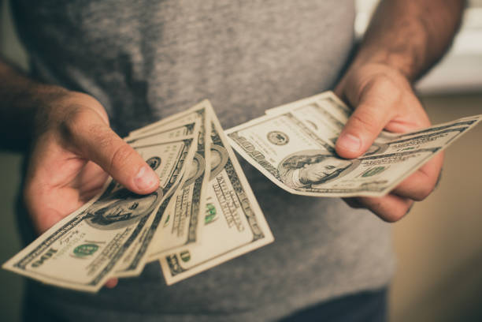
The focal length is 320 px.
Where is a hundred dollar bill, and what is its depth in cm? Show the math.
Position in the image: (183, 213)
Edges: (135, 275), (208, 102)
Size in the image = sqrt((208 - 135)^2 + (275 - 102)^2) = 188 px
Physical size ≈ 13.2 cm
Distance from the camera = focal length * physical size / size in the image = 320 * 13.2 / 188 = 22.5 cm
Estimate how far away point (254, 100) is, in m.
0.299
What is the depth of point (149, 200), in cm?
24.2
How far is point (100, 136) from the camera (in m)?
0.222
